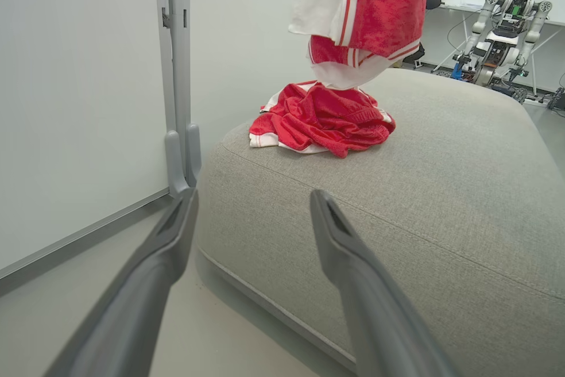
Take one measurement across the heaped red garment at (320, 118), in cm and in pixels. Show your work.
Physical span: about 20.0 cm
Edges: (266, 112), (394, 128)
Apparent span = sqrt((394 - 266)^2 + (128 - 112)^2) = 129 px
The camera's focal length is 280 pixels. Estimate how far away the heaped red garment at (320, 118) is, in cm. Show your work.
Depth = focal length * physical span / apparent span = 280 * 20.0 / 129 = 43.4 cm
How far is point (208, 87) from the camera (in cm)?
74.1
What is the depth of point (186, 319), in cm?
53.9
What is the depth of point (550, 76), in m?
2.44
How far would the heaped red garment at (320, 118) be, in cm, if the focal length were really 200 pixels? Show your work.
Depth = focal length * physical span / apparent span = 200 * 20.0 / 129 = 31.0 cm
